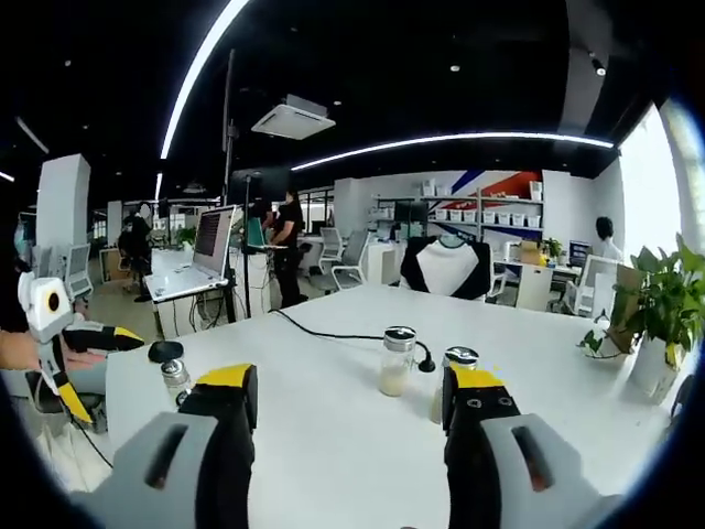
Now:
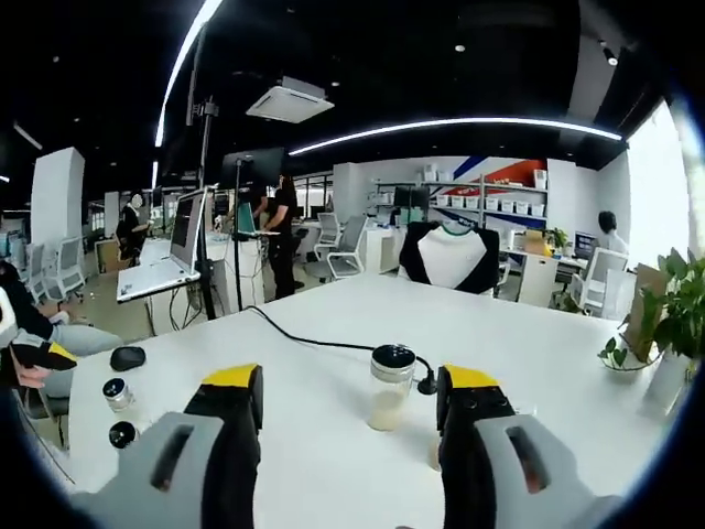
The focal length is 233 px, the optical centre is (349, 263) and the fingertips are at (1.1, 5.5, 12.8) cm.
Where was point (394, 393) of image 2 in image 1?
[401, 366]
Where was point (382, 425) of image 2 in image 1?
[391, 391]
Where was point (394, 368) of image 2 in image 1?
[402, 339]
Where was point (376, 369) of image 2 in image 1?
[388, 342]
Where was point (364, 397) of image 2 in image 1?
[375, 374]
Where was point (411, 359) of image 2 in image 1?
[414, 337]
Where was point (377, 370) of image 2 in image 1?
[389, 342]
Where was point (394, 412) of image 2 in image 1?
[402, 379]
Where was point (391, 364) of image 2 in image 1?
[399, 337]
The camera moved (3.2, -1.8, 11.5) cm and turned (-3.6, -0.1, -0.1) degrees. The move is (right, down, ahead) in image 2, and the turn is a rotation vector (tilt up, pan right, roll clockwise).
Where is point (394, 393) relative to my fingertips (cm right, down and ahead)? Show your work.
In image 1: (401, 366)
Lens distortion: too large to triangulate
Depth ≈ 23.9 cm
Right of the camera ≈ 5.3 cm
Down from the camera ≈ 15.4 cm
From the fingertips = (right, down, depth) - fingertips = (5.3, 15.4, 23.9) - (1.1, 5.5, 12.8) = (4.2, 9.9, 11.1) cm
If I closed now, would that point be between the fingertips? no
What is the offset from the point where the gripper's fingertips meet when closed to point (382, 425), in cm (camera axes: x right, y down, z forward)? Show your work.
In image 1: (391, 391)
Lens distortion: too large to triangulate
Depth ≈ 25.3 cm
Right of the camera ≈ 4.4 cm
Down from the camera ≈ 21.7 cm
From the fingertips = (right, down, depth) - fingertips = (4.4, 21.7, 25.3) - (1.1, 5.5, 12.8) = (3.3, 16.2, 12.5) cm
If I closed now, would that point be between the fingertips? no
